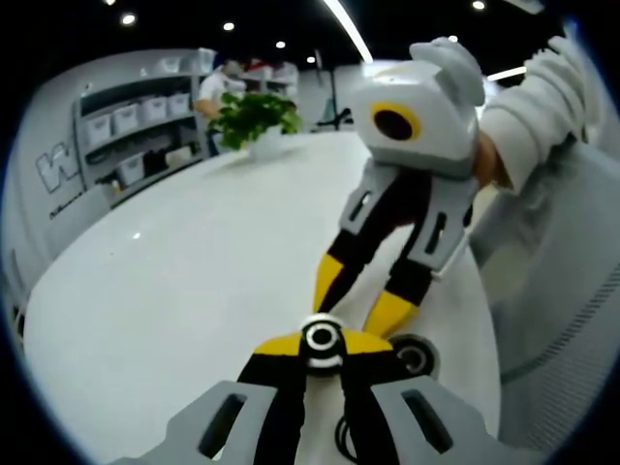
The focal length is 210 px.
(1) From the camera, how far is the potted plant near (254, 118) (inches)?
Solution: Maybe 24.3 in.
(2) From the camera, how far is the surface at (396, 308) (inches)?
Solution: About 4.4 in.
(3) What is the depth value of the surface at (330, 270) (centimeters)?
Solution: 14.7 cm or so.
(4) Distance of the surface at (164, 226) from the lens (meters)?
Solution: 0.338 m from the camera.
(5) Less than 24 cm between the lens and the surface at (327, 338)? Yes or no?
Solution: Yes.
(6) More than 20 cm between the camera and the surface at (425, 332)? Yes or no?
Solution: No.
